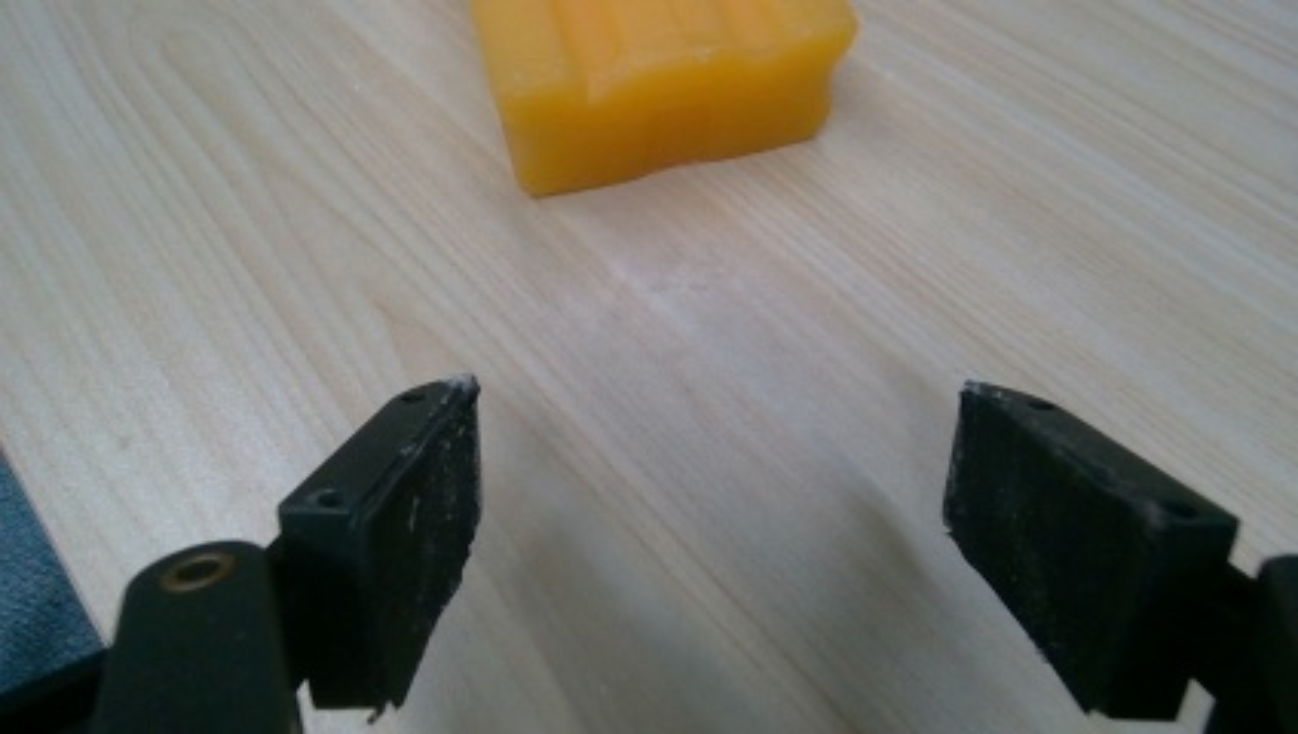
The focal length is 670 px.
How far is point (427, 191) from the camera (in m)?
0.147
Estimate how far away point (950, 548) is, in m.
0.117
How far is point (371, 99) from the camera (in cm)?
15.8
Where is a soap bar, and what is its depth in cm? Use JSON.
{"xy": [641, 84], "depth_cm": 12.5}
